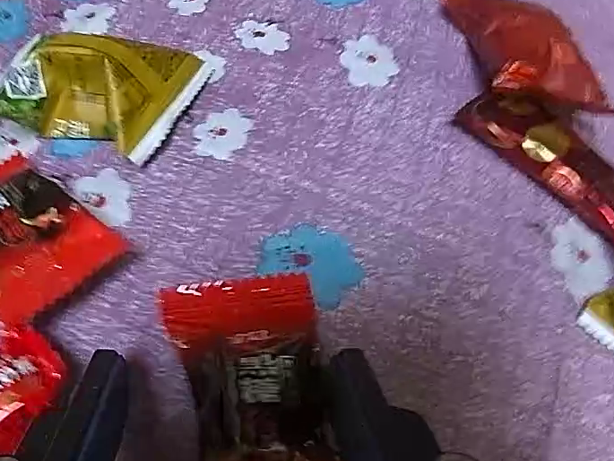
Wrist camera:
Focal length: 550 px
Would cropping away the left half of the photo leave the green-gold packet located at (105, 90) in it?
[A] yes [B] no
B
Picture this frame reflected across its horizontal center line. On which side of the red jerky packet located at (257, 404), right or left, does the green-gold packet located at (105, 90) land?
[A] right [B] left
B
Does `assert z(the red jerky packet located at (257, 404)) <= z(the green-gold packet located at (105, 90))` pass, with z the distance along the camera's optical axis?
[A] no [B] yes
B
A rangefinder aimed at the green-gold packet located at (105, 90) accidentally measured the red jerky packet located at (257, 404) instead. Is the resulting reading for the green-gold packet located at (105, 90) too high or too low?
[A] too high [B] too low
B
